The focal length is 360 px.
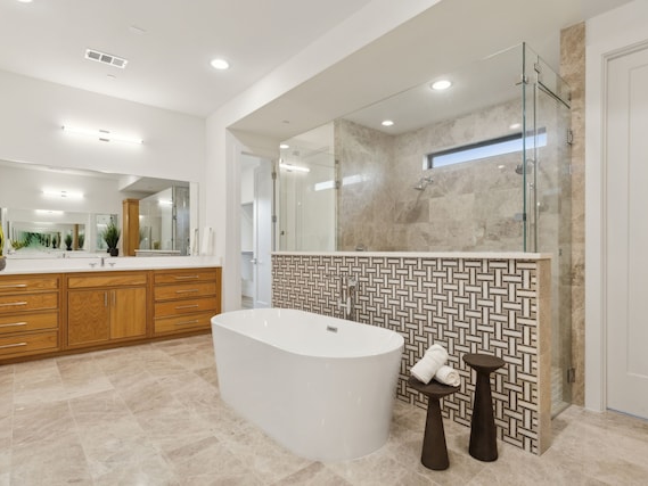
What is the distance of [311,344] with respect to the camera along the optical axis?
2.68m

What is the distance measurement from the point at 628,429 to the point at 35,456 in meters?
3.14

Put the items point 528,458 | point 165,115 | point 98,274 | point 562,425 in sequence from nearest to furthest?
point 528,458 → point 562,425 → point 98,274 → point 165,115

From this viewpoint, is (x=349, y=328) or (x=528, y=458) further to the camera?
(x=349, y=328)

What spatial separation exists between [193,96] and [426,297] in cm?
344

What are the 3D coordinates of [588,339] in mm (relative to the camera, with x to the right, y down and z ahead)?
(1704, 624, 2309)

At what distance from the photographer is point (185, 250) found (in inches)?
178

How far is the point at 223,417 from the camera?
7.22 ft

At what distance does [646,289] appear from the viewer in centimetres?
218

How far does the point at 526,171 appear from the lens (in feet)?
7.18

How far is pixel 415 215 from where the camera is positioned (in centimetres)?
430

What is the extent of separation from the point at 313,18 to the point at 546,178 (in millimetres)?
2023

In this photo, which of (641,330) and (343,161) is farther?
(343,161)

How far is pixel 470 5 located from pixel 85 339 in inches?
166

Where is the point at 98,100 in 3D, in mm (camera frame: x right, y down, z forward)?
(-2490, -1572, 3976)

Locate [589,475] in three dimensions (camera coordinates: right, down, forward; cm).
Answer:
(119, 104, 160)

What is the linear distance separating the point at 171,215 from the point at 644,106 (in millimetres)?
4468

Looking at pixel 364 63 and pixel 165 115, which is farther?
pixel 165 115

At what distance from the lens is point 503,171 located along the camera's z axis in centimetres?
348

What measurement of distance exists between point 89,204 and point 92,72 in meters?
1.36

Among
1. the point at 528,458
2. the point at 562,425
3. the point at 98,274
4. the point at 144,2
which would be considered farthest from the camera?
the point at 98,274

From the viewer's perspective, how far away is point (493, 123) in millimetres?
3650

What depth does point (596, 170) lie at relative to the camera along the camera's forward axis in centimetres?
229
